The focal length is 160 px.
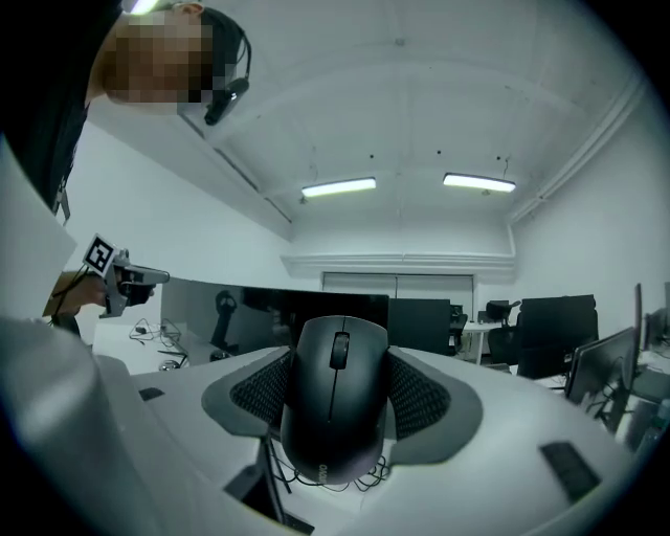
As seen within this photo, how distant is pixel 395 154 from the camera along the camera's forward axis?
2156 millimetres

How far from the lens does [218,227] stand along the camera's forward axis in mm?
2158

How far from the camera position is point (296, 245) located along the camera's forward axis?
4.183 meters

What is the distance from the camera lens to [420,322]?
554 mm

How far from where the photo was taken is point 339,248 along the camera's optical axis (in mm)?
3784

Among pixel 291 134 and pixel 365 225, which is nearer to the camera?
pixel 291 134

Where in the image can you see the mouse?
(335, 403)

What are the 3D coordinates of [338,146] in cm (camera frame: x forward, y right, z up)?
(216.0, 2.1, 196.3)

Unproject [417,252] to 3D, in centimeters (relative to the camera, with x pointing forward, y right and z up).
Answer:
(286.6, 154.6, 30.7)

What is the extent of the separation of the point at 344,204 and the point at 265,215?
6.112 feet

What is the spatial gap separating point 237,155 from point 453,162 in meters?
3.871

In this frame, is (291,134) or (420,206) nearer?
(291,134)

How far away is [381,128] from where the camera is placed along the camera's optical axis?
177.4 cm

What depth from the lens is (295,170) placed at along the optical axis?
270.5 cm

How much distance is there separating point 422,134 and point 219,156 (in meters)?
3.316

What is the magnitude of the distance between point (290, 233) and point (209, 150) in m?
2.770

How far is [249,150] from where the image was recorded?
222.9cm
